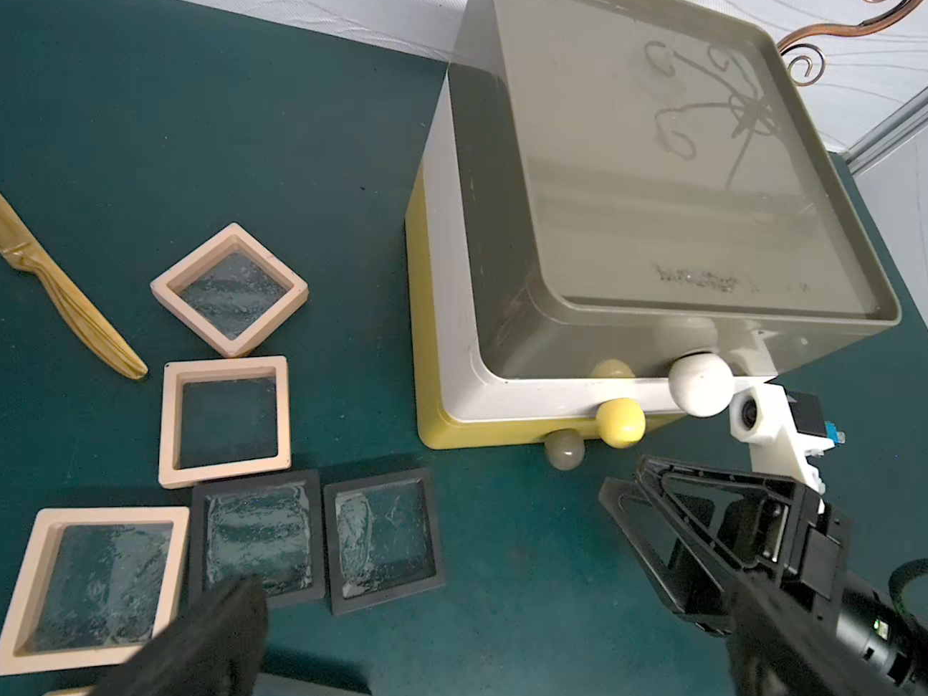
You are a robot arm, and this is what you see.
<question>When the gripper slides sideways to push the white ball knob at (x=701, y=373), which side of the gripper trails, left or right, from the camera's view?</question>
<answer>left</answer>
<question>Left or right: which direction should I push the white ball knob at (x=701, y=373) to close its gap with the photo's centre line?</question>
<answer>left</answer>
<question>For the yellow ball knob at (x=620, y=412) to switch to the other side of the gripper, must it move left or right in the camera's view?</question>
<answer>left</answer>
